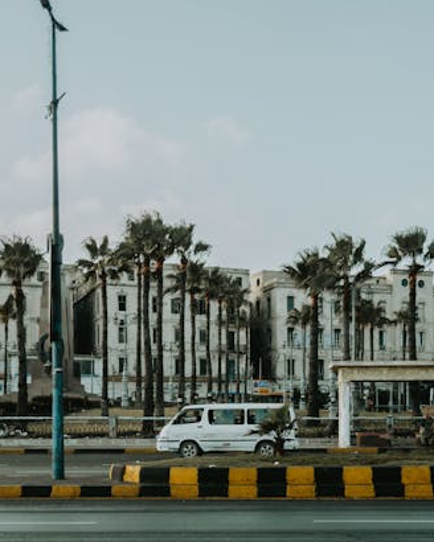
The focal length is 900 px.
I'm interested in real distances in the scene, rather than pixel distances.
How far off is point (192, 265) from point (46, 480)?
51.4m

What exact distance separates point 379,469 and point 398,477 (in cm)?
41

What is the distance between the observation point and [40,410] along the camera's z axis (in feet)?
173

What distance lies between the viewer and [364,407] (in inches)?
2796

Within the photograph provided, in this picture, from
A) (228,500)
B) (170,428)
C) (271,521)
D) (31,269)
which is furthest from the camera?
(31,269)

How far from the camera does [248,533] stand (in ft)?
39.9

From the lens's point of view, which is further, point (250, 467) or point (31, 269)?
point (31, 269)

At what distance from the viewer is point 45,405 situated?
53.7 meters

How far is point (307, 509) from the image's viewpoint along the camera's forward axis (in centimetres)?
1518

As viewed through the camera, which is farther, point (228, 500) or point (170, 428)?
point (170, 428)

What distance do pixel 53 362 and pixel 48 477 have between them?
2933 millimetres

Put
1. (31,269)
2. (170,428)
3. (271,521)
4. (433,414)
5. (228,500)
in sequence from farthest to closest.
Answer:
(31,269)
(433,414)
(170,428)
(228,500)
(271,521)

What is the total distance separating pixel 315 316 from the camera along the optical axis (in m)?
48.2

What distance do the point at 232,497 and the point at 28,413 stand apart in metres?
35.1

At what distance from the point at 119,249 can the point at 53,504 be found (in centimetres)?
3642

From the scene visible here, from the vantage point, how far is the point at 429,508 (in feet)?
49.7

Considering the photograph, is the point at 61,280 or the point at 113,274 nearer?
the point at 61,280

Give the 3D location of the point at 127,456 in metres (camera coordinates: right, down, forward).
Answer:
(-3.10, 6.44, 30.78)

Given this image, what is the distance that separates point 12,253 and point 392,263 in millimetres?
22128

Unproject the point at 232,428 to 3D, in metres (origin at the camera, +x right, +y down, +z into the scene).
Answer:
(0.46, 4.81, 27.07)

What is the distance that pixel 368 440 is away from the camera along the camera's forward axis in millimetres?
29306

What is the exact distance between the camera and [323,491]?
56.6 feet

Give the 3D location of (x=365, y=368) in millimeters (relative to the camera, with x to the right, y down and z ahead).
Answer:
(4539, 2966, 27201)
